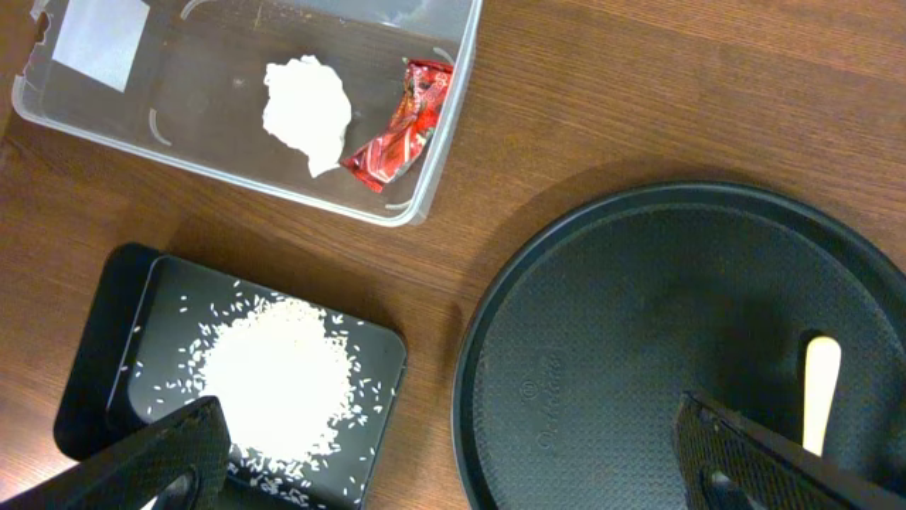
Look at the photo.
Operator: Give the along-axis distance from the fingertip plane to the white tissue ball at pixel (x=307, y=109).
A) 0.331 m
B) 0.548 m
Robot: A
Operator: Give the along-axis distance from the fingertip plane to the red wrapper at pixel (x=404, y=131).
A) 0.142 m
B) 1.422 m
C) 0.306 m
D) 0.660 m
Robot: C
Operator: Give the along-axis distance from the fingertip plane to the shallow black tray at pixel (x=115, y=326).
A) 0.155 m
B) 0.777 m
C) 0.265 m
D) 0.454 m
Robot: C
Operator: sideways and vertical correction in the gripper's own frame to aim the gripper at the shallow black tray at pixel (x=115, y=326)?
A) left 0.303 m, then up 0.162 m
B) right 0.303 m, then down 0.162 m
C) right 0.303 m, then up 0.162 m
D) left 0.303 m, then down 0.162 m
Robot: D
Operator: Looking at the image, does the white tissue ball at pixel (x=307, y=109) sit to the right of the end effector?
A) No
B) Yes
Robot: A
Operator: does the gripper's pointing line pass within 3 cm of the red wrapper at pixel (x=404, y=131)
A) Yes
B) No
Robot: B
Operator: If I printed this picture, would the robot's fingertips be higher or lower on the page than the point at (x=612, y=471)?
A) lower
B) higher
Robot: B
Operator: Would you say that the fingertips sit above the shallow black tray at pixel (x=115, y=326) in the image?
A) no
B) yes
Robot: A
